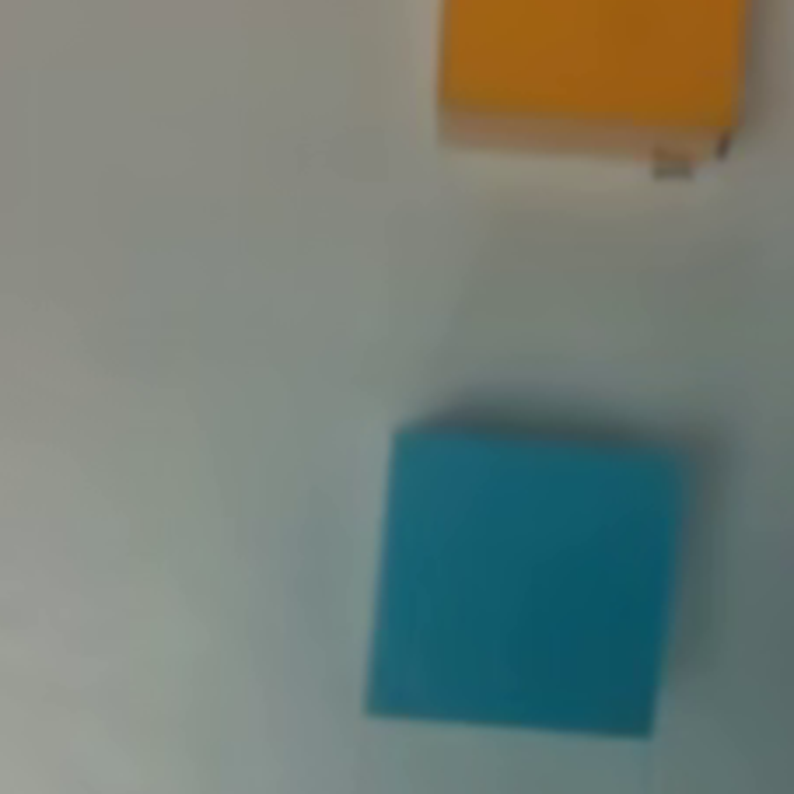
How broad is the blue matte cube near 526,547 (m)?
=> Just about 0.04 meters.
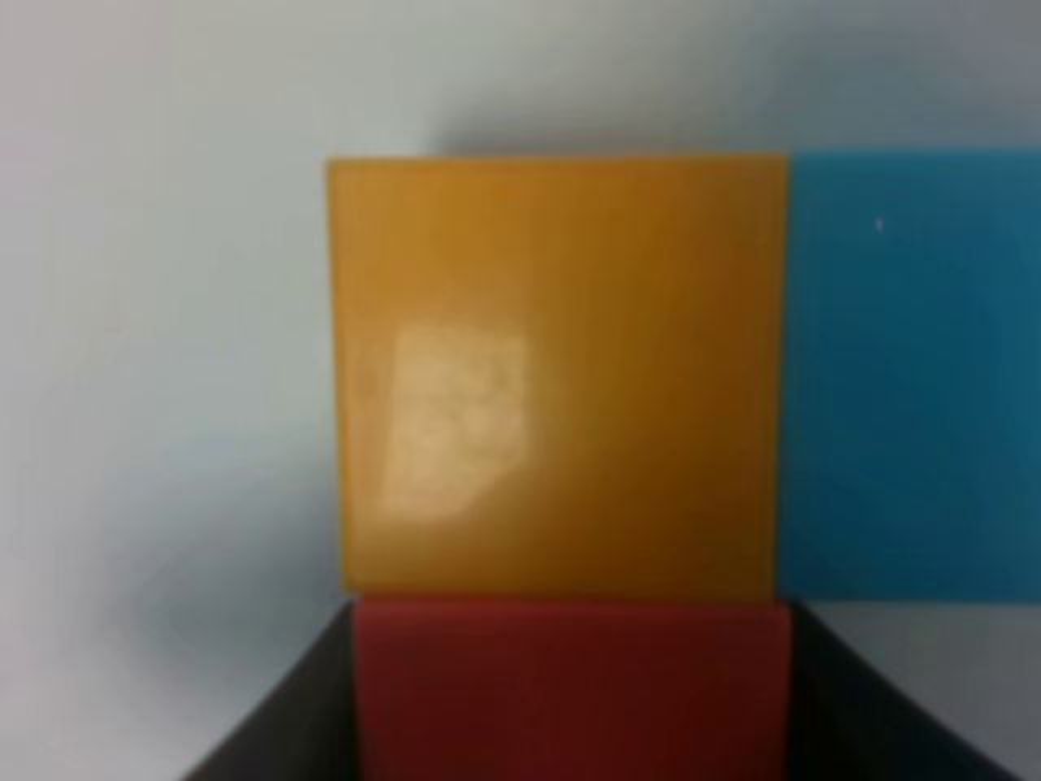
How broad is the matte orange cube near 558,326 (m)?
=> Just about 0.05 meters.
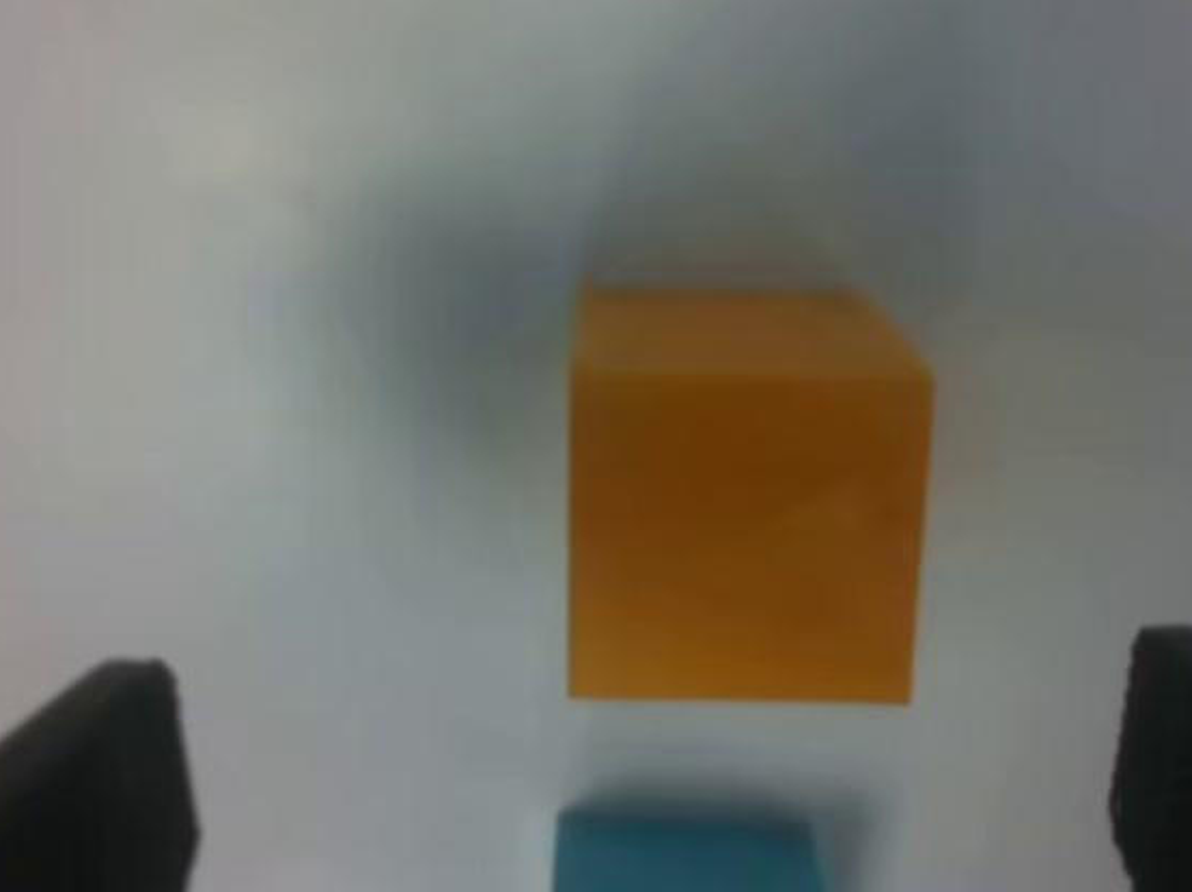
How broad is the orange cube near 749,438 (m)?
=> Just about 0.04 meters.
